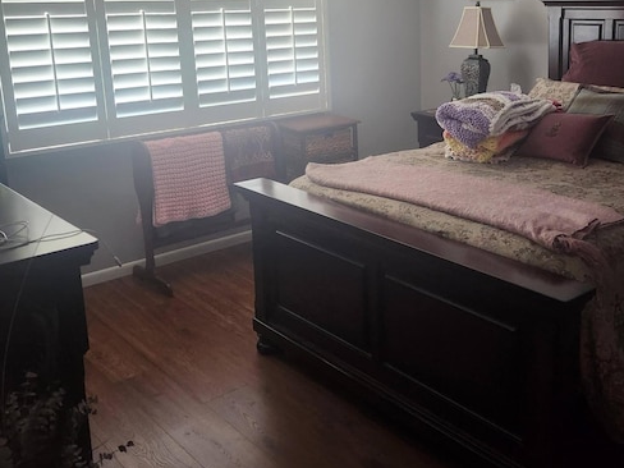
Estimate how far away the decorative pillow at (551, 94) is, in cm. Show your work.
Edges: (534, 82), (575, 97)
Real span ≈ 21.7 cm
Span in pixels = √((575 - 534)² + (97 - 82)²) = 44 px
Focal length ≈ 700 px
Depth = focal length × real span / span in pixels = 700 × 21.7 / 44 = 345.2 cm
